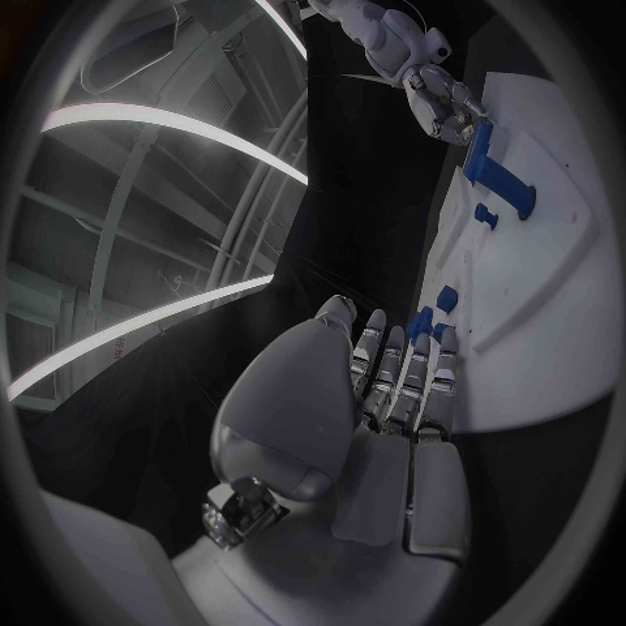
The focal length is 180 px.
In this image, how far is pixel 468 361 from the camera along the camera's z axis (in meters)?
0.085

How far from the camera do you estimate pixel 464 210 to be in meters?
0.136

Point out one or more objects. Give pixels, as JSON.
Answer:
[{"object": "small pegs", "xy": [421, 322]}]
